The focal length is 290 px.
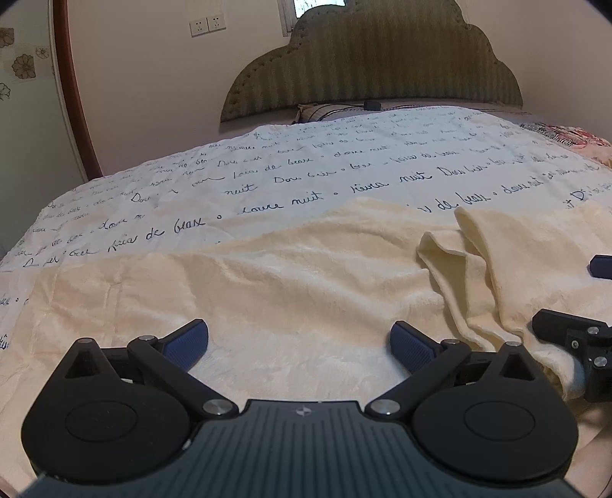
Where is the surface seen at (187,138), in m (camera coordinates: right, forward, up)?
(-0.592, 1.264, 0.558)

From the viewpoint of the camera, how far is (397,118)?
573 millimetres

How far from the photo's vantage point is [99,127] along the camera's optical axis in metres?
1.104

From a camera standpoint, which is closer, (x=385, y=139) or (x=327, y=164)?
(x=327, y=164)

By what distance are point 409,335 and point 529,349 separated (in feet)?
0.237

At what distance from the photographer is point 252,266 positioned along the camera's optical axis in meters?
0.173

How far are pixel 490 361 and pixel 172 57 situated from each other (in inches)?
60.57

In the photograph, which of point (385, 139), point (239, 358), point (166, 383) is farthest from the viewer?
point (385, 139)

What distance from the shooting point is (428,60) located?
126.2 centimetres

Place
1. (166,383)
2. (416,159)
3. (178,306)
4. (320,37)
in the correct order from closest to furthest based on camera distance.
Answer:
1. (166,383)
2. (178,306)
3. (416,159)
4. (320,37)

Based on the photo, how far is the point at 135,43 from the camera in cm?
94.0

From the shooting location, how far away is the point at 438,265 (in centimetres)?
15.7

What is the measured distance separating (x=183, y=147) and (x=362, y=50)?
1.033 metres

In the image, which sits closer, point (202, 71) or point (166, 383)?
point (166, 383)

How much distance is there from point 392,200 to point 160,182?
1.152ft

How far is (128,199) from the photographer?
1.175 feet

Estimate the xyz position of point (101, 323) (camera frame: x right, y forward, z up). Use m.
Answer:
(-0.140, 0.154, -0.050)

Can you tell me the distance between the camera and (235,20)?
40.03 inches

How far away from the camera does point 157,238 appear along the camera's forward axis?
0.258 m

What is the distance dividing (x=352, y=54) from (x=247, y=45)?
52.1cm

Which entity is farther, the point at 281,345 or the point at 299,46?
the point at 299,46

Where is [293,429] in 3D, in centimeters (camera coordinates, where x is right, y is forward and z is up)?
(-0.3, 5.3, -3.9)

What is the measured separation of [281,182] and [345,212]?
0.486ft
